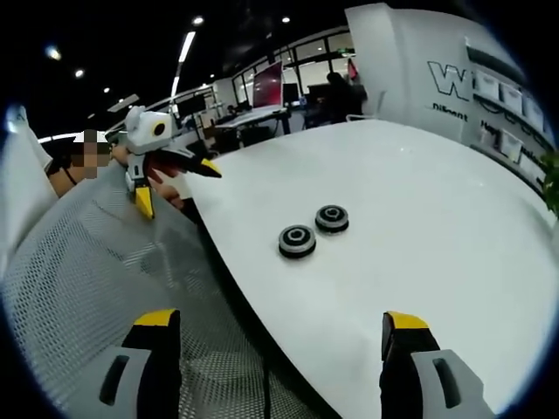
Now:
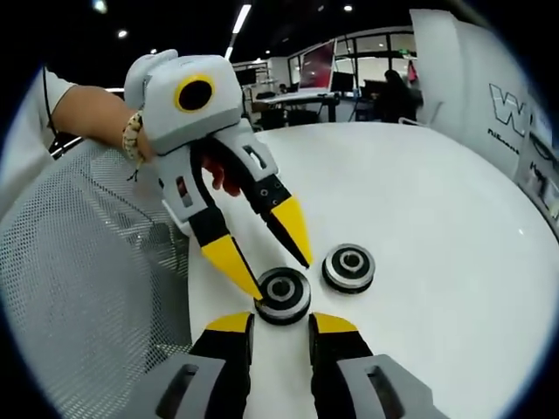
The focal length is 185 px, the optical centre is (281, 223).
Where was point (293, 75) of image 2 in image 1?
[238, 95]
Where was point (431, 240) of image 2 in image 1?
[384, 195]
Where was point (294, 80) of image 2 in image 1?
[240, 99]
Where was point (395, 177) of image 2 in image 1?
[348, 164]
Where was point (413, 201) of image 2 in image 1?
[365, 176]
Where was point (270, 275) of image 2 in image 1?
[285, 231]
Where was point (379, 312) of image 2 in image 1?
[360, 238]
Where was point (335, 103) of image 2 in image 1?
[287, 116]
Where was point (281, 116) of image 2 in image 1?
[235, 137]
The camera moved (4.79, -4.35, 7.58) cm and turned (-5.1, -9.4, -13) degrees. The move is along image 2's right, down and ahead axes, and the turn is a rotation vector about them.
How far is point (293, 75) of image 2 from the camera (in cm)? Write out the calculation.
In image 1: (238, 95)
Lens distortion: too large to triangulate
Depth by eye ~ 409.0 cm
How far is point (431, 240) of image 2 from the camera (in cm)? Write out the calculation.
In image 1: (384, 195)
Lens distortion: too large to triangulate
Depth by eye ~ 16.0 cm
